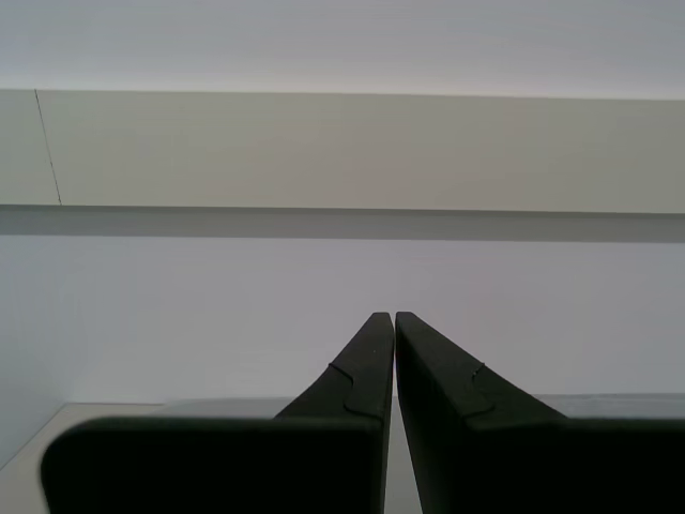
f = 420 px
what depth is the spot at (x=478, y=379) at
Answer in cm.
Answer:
6.8 cm
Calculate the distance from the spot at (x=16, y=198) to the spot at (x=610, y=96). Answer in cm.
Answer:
70.5 cm
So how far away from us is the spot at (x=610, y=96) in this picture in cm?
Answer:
48.2 cm
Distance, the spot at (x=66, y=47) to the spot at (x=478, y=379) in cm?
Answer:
57.3 cm
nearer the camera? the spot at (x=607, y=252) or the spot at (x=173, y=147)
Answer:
the spot at (x=173, y=147)
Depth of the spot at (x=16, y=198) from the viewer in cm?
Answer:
49.0 cm
